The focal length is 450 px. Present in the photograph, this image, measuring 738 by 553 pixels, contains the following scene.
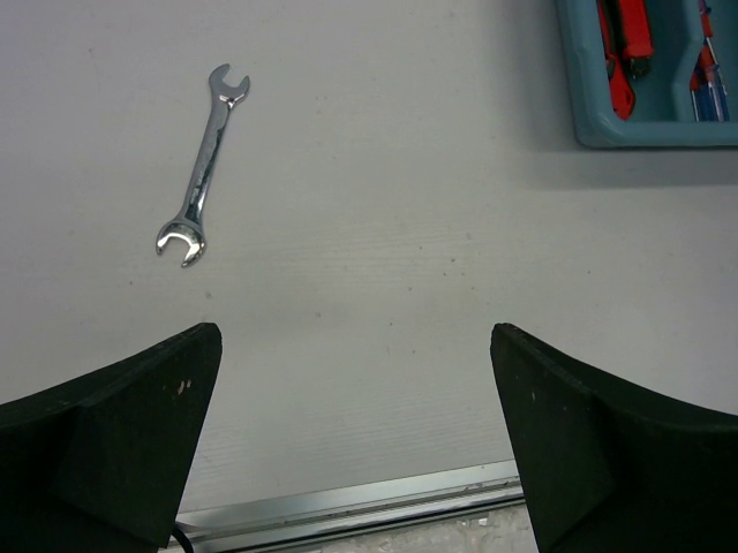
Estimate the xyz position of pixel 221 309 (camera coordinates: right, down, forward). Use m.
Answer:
(-0.124, 0.022, 0.372)

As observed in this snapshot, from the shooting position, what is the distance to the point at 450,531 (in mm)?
381

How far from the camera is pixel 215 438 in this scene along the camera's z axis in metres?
0.36

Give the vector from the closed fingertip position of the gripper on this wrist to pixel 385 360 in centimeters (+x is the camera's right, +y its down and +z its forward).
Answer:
(1.8, 5.1, 24.4)

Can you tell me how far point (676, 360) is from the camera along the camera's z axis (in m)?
0.45

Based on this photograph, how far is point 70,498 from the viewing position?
3.00 inches

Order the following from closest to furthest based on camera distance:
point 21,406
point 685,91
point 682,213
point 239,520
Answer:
1. point 21,406
2. point 239,520
3. point 685,91
4. point 682,213

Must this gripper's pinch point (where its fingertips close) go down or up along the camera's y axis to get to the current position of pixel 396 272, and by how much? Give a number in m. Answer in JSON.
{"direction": "up", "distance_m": 0.026}

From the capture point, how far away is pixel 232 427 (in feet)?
1.19

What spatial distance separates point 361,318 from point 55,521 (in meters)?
0.32

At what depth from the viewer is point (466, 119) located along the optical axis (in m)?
0.43

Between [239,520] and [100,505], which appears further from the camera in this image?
[239,520]

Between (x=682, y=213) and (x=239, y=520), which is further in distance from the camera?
(x=682, y=213)

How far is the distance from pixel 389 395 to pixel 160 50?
0.36m

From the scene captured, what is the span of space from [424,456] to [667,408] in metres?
0.34

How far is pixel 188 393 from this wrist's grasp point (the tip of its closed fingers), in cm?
5.4

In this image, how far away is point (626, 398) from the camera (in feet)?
0.27

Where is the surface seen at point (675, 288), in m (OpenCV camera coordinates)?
(0.312, 0.006, 0.458)

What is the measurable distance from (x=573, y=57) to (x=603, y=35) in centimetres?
9.2

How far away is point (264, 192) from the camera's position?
389 millimetres

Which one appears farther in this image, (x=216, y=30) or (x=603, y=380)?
(x=216, y=30)

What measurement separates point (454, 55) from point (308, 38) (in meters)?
0.14

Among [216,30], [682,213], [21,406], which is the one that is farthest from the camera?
[682,213]

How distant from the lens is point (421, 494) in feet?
1.26

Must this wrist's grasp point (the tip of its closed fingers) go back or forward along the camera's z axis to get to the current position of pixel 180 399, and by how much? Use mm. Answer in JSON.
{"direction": "back", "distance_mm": 31}

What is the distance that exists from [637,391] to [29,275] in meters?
0.41

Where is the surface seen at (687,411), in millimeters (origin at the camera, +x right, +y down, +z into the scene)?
(52, 21, 73)
